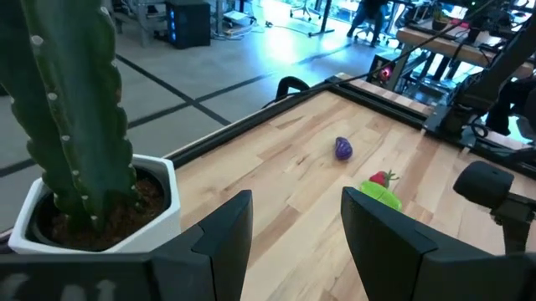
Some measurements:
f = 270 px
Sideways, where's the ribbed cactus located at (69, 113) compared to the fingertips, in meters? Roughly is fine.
Left: 0.14 meters

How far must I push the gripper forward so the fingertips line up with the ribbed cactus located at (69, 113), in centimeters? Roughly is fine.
About 7 centimeters

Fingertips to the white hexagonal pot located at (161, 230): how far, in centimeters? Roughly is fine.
About 19 centimeters

